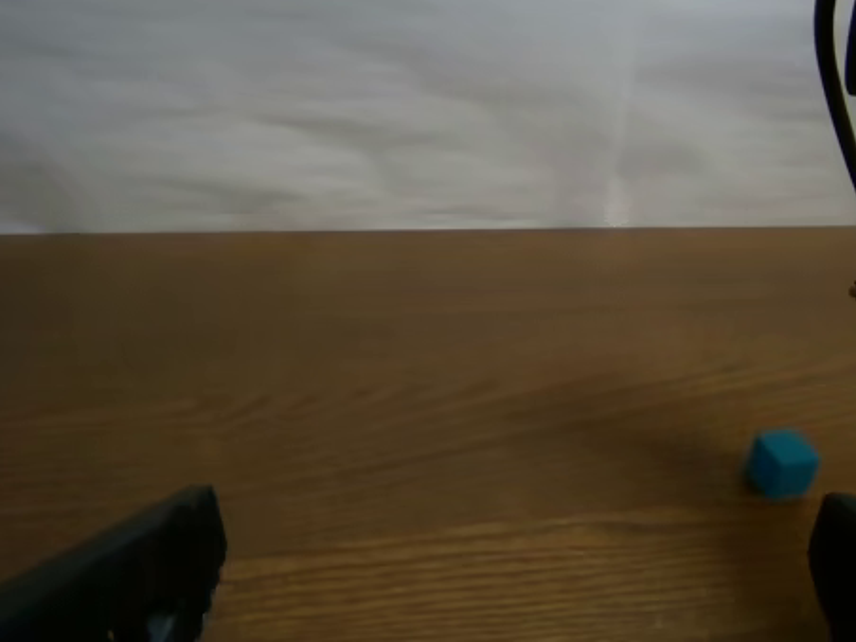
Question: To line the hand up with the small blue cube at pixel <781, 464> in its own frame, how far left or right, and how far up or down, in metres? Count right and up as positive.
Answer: [0.144, -0.157]

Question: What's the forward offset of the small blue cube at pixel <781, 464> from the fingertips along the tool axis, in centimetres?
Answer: 19.7

